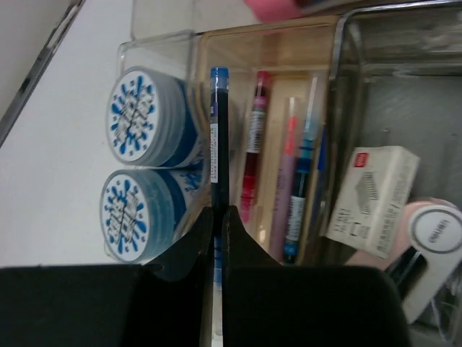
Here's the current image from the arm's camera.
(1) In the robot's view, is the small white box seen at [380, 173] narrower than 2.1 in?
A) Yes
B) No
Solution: A
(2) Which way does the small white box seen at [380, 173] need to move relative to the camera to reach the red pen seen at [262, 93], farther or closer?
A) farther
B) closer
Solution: A
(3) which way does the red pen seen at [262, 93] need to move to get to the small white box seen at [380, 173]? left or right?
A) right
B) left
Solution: A
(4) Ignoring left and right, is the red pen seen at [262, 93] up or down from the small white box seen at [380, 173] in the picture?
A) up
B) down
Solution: A
